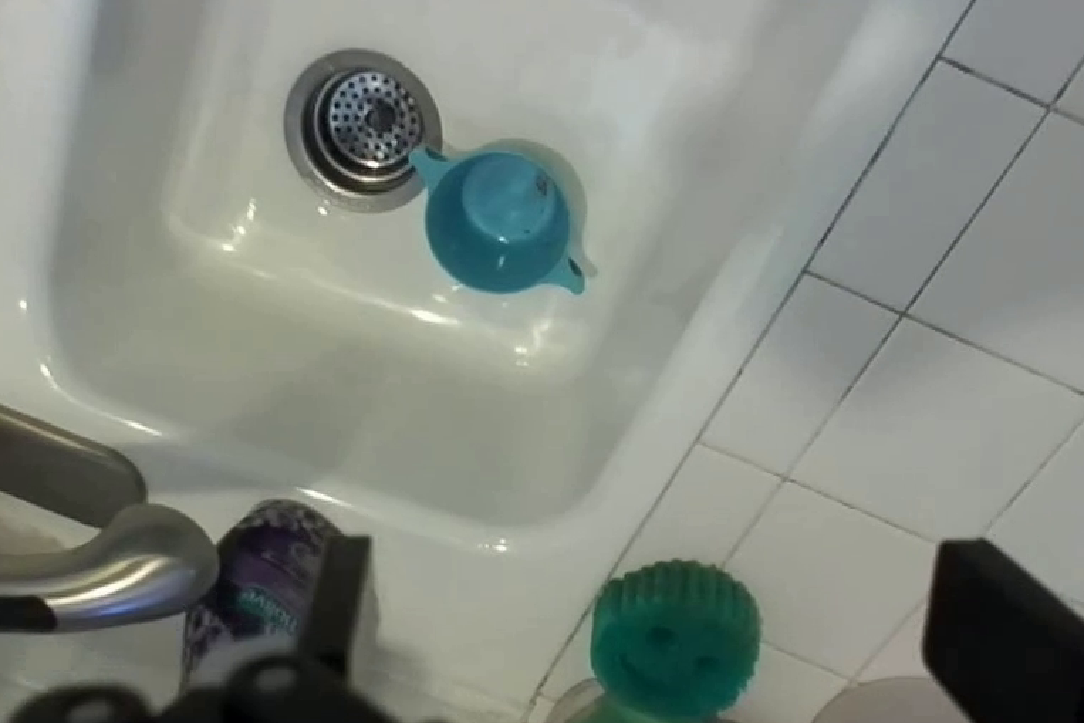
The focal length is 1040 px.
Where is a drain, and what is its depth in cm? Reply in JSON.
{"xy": [377, 117], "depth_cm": 71.2}
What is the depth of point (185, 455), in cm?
65.1
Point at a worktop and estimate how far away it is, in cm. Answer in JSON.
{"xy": [985, 425], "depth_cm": 54.5}
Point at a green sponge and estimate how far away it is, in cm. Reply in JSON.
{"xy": [675, 644], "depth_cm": 60.2}
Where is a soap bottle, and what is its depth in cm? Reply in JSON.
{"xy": [270, 568], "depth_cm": 59.7}
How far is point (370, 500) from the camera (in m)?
0.646
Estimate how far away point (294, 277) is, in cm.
78.1
